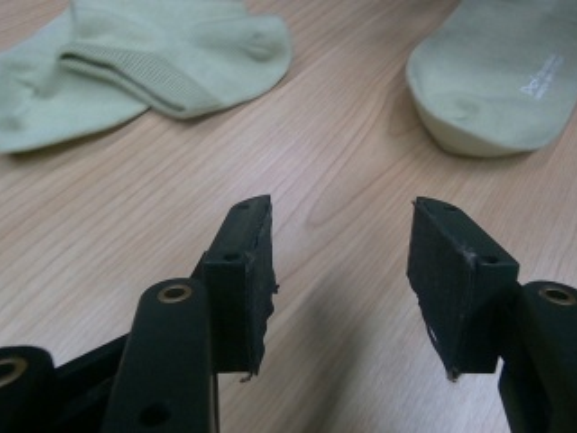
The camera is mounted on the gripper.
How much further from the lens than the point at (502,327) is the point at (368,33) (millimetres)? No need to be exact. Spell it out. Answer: One hundred thirty-six millimetres.
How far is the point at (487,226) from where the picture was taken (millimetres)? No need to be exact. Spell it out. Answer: One hundred forty-five millimetres.
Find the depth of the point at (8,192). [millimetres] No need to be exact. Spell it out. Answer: One hundred forty-seven millimetres.
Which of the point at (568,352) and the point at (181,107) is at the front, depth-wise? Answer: The point at (568,352).
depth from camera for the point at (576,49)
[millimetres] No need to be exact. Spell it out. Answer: Two hundred five millimetres.
